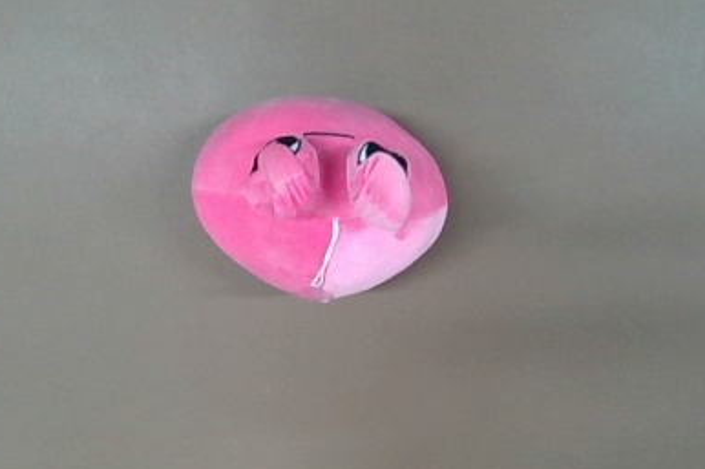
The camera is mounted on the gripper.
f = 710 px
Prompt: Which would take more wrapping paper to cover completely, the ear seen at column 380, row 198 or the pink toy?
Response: the pink toy

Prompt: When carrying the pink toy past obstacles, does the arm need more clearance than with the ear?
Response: yes

